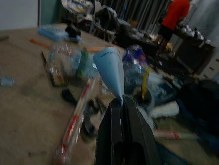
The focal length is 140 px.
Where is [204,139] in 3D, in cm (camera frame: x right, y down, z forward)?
(18.9, 11.6, 28.5)

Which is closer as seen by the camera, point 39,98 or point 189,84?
point 39,98

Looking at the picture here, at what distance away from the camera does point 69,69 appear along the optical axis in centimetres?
26.3

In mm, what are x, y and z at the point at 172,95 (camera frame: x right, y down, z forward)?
(145, 31, 325)

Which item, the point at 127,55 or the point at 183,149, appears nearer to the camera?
the point at 183,149

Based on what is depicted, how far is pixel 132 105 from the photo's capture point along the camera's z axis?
8.9 cm

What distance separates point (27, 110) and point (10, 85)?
0.226 ft

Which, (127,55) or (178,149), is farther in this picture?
(127,55)

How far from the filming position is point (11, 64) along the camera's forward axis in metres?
0.290

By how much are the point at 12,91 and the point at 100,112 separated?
15.1 centimetres

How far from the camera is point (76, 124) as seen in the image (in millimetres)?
206

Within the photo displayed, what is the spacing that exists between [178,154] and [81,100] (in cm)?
18.8

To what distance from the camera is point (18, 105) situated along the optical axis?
21.5 cm

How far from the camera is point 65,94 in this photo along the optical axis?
0.256 metres

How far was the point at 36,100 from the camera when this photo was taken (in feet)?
0.762

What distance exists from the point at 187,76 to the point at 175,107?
0.594 ft

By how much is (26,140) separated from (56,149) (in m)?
0.039

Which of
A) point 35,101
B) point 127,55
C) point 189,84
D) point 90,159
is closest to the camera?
point 90,159

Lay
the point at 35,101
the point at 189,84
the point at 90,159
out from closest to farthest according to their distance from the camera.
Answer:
the point at 90,159 < the point at 35,101 < the point at 189,84

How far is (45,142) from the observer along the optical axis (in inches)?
7.09

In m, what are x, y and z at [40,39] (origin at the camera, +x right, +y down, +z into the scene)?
(-0.217, -0.133, 0.441)

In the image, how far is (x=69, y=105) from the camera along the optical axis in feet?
0.812

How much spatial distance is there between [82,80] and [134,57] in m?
0.150
